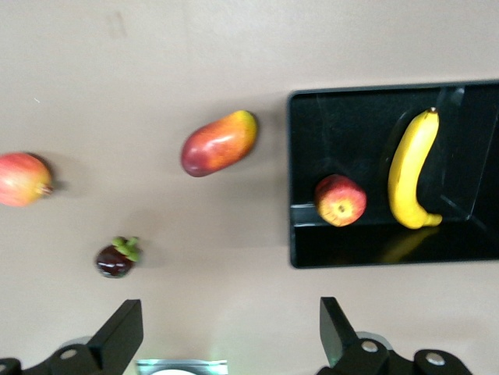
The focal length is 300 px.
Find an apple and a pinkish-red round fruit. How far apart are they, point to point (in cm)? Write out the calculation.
Apple: at (340, 201), depth ≈ 42.4 cm
Pinkish-red round fruit: at (23, 180), depth ≈ 42.5 cm
Gap in the image plane ≈ 44.9 cm
Depth gap = 42.5 − 42.4 = 0.1 cm
Distance = √(gap in the image plane² + depth gap²) = √(44.9² + 0.1²) = 44.9 cm
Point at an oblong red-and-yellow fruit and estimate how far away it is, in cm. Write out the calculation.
Location: (219, 143)
Edges: (181, 162), (258, 126)
Span in the image = √((258 − 181)² + (162 − 126)²) = 85 px
True span ≈ 11.9 cm
Distance from the camera = focal length × true span ÷ span in the image = 300 × 11.9 ÷ 85 = 42.0 cm
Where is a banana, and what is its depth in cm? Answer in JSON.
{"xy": [410, 168], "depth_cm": 43.3}
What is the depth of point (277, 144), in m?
0.455
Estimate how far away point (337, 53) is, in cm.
40.2
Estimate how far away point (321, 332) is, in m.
0.145
